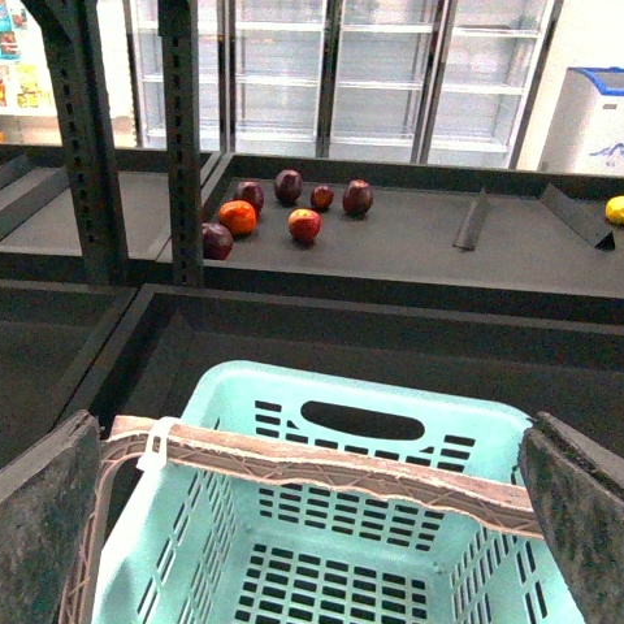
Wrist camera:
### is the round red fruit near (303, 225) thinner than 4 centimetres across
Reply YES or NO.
NO

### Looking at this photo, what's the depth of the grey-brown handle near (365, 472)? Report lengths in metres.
0.239 metres

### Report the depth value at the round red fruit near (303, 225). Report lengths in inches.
46.6 inches

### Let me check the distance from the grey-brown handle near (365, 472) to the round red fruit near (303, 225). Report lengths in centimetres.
98.7 centimetres

